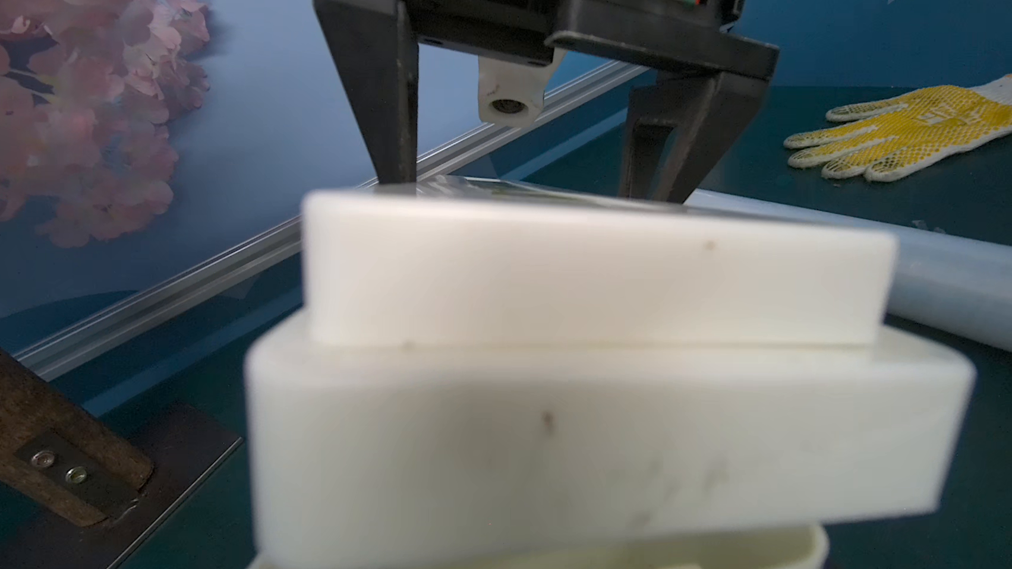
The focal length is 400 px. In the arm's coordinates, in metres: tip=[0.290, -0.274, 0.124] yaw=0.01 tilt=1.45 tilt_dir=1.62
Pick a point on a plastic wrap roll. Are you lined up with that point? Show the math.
Plastic wrap roll: at (997, 306)
Going straight down, the gripper lands: below the image
Gap right in the image ~ 0.205 m
Gap up in the image ~ 0.098 m
Image right, in the arm's axes = (cos(yaw), sin(yaw)) = (cos(0.01), sin(0.01)) = (1.000, 0.010)
Image up, in the arm's axes = (-sin(yaw), cos(yaw)) = (-0.010, 1.000)
Move = gap right * image right + gap up * image up = 0.205 * (1.000, 0.010) + 0.098 * (-0.010, 1.000) = (0.204, 0.100) m
New position = tip + move = (0.290, -0.274) + (0.204, 0.100) = (0.494, -0.174) m
Length of the move = sqrt(0.204**2 + 0.100**2) = 0.227 m
Lined up (within 0.02 m)? 0.227 >= 0.02, so no
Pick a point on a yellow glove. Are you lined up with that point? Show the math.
Yellow glove: at (924, 127)
Going straight down, the gripper lands: below the image
Gap right in the image ~ 0.306 m
Gap up in the image ~ 0.285 m
Image right, in the arm's axes = (cos(yaw), sin(yaw)) = (cos(0.01), sin(0.01)) = (1.000, 0.010)
Image up, in the arm's axes = (-sin(yaw), cos(yaw)) = (-0.010, 1.000)
Move = gap right * image right + gap up * image up = 0.306 * (1.000, 0.010) + 0.285 * (-0.010, 1.000) = (0.303, 0.288) m
New position = tip + move = (0.290, -0.274) + (0.303, 0.288) = (0.593, 0.014) m
Length of the move = sqrt(0.303**2 + 0.288**2) = 0.418 m
Lined up (within 0.02 m)? 0.418 >= 0.02, so no
